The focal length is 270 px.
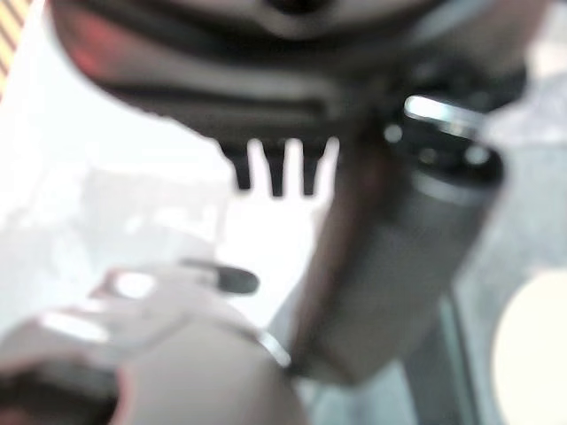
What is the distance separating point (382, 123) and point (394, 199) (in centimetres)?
1.6

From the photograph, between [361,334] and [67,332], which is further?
[67,332]

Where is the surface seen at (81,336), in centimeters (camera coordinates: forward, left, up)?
(15.2, 12.3, -6.4)

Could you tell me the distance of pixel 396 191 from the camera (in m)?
0.051

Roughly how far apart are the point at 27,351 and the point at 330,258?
0.163 metres

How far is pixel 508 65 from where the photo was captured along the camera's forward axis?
41 millimetres

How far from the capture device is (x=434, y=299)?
0.064 metres

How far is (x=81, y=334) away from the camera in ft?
0.502

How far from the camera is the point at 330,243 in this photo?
0.072 metres

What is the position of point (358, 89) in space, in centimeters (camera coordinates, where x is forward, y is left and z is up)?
(4.7, -1.1, 2.3)

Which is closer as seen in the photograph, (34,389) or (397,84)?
(397,84)

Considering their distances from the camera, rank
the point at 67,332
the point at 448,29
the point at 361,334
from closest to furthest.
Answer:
the point at 448,29
the point at 361,334
the point at 67,332

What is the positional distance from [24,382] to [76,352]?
2.3cm

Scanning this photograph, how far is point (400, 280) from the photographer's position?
0.062m

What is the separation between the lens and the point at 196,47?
0.131 ft

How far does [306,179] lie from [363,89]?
0.108 metres

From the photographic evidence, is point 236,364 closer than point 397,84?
No

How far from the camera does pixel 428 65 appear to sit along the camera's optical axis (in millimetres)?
42

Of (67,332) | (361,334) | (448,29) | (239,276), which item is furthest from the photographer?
(239,276)

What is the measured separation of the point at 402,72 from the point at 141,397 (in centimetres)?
10.5

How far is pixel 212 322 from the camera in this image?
106mm

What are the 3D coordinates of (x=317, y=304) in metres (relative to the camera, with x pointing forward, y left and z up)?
(0.084, -0.007, -0.025)
